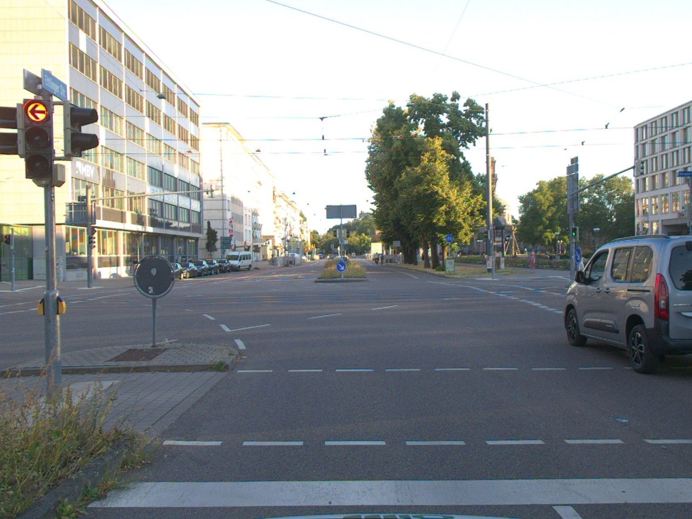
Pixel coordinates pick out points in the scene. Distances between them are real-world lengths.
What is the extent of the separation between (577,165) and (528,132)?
2155 centimetres

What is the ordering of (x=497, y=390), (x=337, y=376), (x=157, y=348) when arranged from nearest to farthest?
(x=497, y=390)
(x=337, y=376)
(x=157, y=348)

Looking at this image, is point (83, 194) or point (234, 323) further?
point (83, 194)

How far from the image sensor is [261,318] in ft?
56.9

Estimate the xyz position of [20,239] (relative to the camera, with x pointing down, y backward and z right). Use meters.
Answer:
(-1.38, -51.27, -23.59)

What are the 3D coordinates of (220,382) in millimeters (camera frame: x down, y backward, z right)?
(1494, -8994, -1606)

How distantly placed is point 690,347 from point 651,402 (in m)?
1.28

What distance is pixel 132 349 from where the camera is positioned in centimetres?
1158

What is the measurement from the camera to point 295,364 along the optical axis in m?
10.4

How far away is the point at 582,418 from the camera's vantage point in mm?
6726

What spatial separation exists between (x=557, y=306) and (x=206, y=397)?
45.1ft

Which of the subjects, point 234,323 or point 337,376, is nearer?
point 337,376

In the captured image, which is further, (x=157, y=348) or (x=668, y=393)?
(x=157, y=348)

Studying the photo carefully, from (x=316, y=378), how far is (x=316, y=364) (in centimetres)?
134

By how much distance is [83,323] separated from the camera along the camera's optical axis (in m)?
17.6

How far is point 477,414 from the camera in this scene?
7006 mm

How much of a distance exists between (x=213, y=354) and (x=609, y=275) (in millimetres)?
6421

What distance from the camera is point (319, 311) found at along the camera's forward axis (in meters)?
19.1

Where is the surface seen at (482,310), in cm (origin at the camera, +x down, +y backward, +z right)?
(131, -1890, 371)

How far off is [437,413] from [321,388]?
184 centimetres

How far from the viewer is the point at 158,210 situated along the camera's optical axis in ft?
259

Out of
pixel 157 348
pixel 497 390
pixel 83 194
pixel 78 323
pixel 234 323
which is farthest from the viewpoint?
pixel 83 194

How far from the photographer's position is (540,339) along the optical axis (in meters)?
13.2
